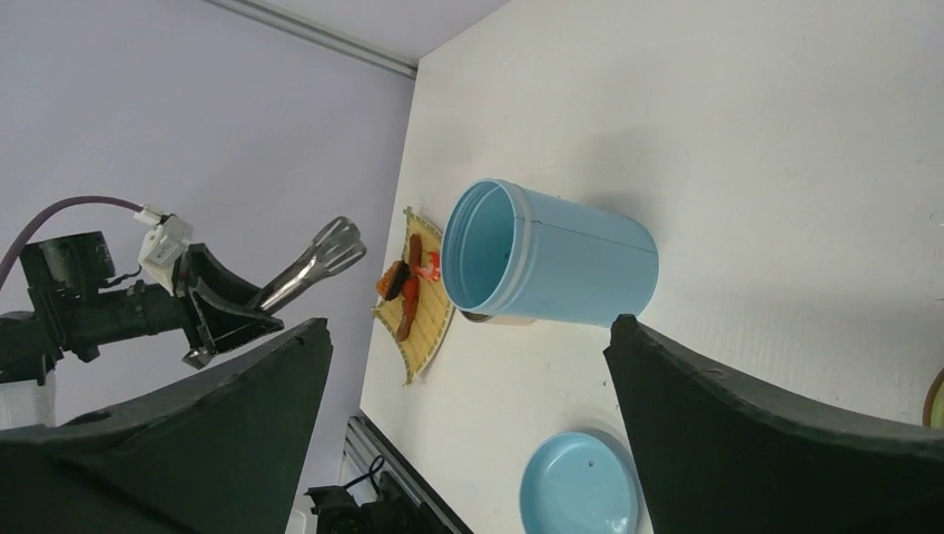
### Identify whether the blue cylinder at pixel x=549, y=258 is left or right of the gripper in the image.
right

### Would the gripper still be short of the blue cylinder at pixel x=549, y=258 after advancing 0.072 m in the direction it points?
yes

